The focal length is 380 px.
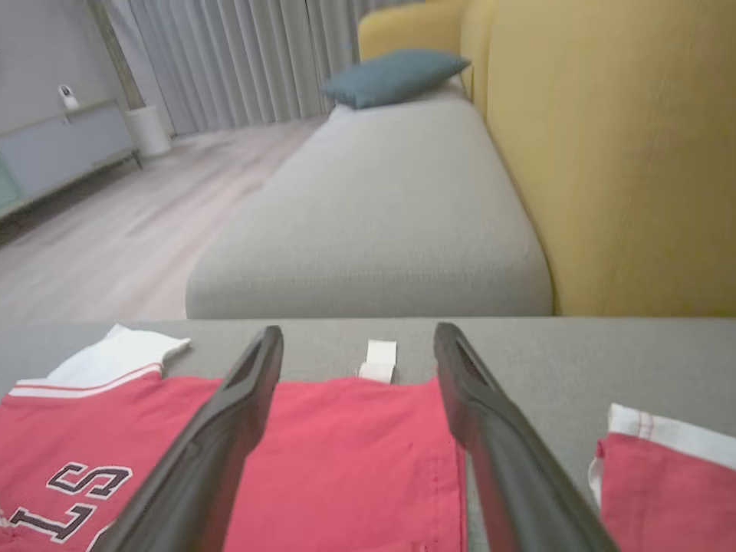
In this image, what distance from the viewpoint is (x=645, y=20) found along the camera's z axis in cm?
33.8

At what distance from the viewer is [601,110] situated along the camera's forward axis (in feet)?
1.311

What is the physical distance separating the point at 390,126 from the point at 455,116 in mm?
194

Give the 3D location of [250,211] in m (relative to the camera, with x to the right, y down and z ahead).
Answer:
(-0.225, -0.121, 0.722)

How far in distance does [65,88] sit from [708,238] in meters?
3.445

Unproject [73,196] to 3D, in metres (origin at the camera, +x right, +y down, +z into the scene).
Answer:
(-1.980, -0.537, 2.464)

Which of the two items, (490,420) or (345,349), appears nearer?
(490,420)

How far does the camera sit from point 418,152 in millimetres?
859

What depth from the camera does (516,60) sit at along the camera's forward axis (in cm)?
83.7

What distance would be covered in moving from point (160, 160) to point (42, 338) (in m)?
2.974

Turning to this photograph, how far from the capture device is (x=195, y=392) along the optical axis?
29.8 centimetres

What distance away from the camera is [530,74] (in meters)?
0.704

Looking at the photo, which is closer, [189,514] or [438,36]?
[189,514]

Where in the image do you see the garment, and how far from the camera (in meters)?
(352,445), 0.241 meters

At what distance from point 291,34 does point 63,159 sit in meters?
2.044

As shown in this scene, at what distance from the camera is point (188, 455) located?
6.6cm

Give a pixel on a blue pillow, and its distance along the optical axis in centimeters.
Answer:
[394,76], 146.2 centimeters

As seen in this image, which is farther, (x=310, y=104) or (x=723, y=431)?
(x=310, y=104)

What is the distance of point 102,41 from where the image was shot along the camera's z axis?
2.806 m
